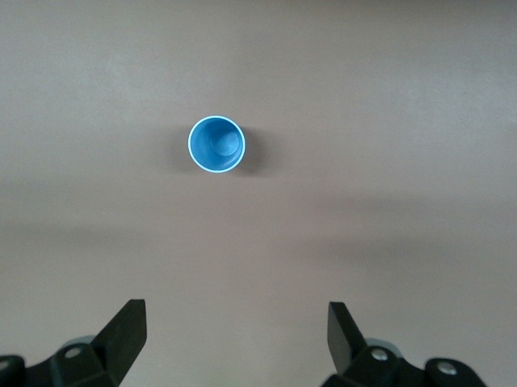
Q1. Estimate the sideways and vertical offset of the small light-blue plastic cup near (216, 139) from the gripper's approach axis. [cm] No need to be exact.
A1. It's 6 cm to the left and 11 cm up.

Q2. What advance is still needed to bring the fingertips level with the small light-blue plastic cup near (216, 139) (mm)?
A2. Something like 384 mm.

